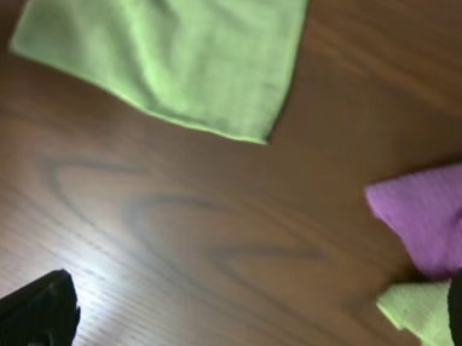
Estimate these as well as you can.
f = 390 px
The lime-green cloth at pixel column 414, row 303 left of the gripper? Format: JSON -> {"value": false}
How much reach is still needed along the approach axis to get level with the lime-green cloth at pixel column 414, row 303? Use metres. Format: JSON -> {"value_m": 0.177}
